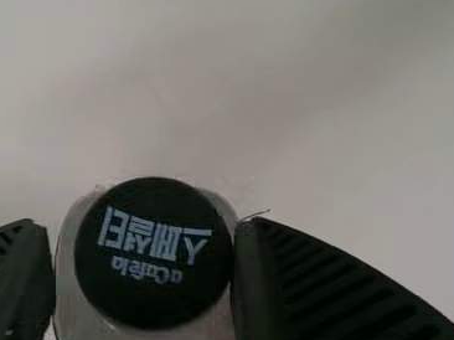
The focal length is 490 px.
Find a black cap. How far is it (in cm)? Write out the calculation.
Location: (154, 245)
Opposite edges: (153, 178), (153, 329)
Size in the image = 329 - 178 = 151 px
Real size ≈ 3.6 cm
Distance from the camera = focal length * real size / size in the image = 490 * 3.6 / 151 = 11.7 cm
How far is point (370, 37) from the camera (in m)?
0.342
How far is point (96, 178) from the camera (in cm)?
29.6
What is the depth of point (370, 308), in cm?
8.9
